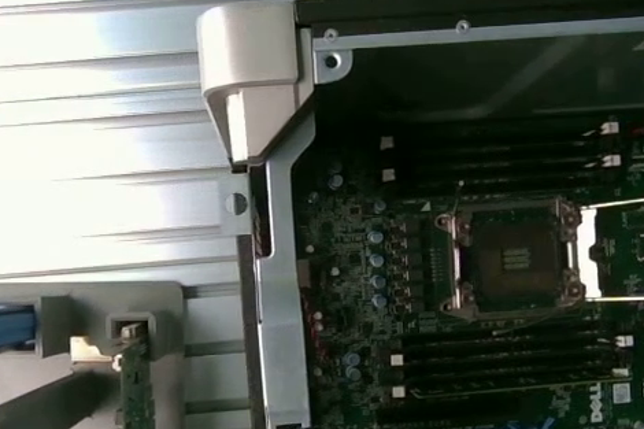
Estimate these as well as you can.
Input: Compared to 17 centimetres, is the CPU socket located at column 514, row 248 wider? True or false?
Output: false
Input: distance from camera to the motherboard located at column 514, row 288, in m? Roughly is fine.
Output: 0.35 metres
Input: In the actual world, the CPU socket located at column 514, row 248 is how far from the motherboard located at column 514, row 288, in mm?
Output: 26 millimetres
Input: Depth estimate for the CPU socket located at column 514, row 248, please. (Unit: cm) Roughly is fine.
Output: 35 centimetres
